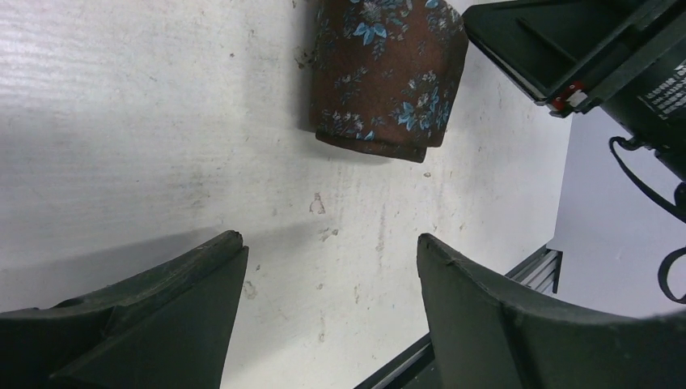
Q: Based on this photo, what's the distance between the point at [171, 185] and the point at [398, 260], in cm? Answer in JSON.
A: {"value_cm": 18.7}
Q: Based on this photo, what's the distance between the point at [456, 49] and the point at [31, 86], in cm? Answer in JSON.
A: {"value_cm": 18.4}
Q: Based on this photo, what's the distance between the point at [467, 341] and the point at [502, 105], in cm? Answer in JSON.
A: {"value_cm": 35.9}
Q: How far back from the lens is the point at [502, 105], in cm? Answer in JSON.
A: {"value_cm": 38.4}
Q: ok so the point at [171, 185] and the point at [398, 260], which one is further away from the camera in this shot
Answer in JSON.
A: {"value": "point at [398, 260]"}
